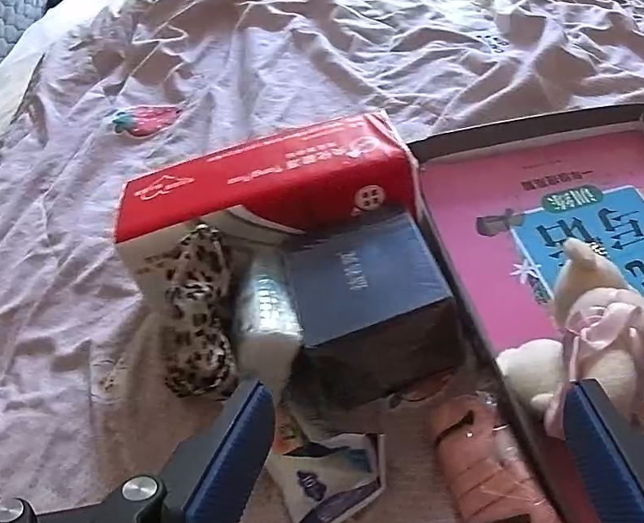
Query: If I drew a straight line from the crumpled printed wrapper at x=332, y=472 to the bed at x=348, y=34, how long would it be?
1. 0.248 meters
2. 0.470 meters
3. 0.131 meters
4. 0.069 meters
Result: 2
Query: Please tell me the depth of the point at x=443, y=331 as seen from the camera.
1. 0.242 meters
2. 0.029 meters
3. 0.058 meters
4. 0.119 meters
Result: 1
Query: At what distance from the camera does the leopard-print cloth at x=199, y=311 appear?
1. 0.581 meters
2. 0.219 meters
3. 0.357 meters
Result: 2
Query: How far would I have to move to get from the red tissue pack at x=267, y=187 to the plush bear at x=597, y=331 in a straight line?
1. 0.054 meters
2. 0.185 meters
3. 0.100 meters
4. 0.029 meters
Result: 2
